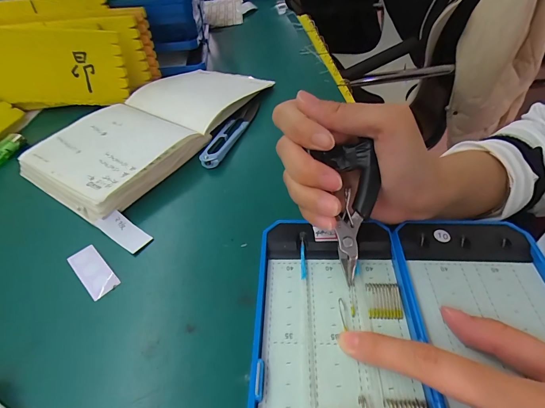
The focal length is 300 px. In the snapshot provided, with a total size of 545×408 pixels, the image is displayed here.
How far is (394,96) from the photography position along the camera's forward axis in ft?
2.93

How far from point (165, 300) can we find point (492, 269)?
0.686 ft

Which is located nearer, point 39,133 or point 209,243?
point 209,243

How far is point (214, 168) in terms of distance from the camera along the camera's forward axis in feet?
0.92

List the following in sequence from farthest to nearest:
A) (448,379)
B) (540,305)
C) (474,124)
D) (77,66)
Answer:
(474,124), (77,66), (540,305), (448,379)

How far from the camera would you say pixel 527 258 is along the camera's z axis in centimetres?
19.3

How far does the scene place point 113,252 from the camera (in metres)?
0.22

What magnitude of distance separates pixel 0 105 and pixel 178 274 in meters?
0.32

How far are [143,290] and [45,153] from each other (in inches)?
6.98

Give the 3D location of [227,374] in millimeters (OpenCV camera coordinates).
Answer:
(-24, 92, 163)

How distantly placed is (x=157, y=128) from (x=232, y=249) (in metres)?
0.17

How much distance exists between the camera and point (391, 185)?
0.597 feet

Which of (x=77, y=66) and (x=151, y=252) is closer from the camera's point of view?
(x=151, y=252)

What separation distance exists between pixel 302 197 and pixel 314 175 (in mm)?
14

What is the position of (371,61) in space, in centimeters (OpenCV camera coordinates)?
(21.5, -30.8, 65.4)

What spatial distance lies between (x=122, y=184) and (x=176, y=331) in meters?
0.12

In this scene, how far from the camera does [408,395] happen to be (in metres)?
0.15

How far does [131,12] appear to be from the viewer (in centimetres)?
36.0

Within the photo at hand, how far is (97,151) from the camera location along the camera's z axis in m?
0.27

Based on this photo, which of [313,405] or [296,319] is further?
[296,319]

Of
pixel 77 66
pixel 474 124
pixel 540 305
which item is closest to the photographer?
pixel 540 305

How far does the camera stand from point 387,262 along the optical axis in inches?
7.77

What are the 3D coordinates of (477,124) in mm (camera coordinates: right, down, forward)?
(504, -196, 745)
